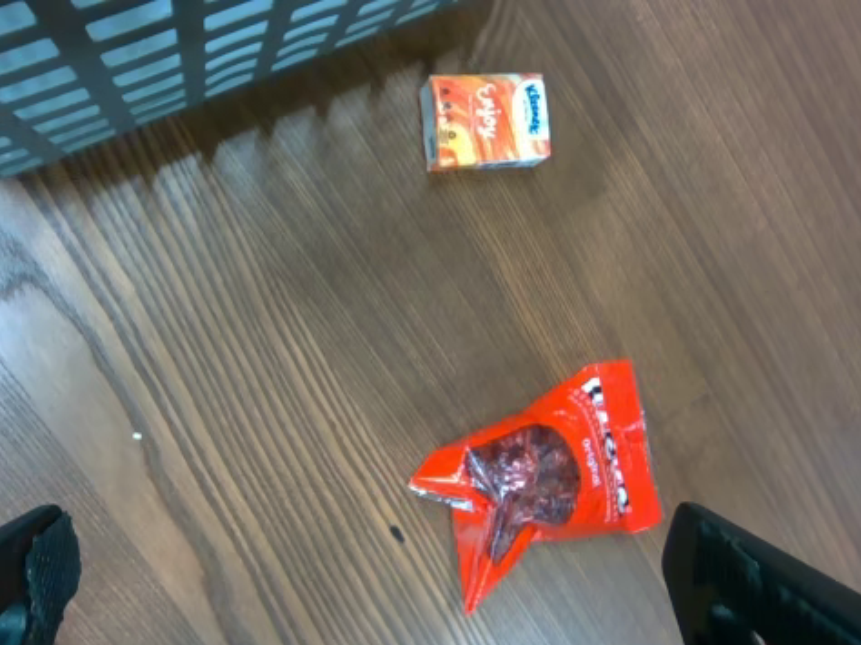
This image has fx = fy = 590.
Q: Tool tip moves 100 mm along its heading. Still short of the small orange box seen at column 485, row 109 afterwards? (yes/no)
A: yes
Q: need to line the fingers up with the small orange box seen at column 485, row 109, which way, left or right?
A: It's right for the small orange box seen at column 485, row 109.
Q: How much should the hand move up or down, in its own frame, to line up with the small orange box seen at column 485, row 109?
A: In the gripper's own frame, the vertical correction needed to align with the small orange box seen at column 485, row 109 is 35 mm up.
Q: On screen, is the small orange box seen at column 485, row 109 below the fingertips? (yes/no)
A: No.
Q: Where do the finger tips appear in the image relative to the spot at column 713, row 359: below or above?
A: In the image, the finger tips are below the spot at column 713, row 359.
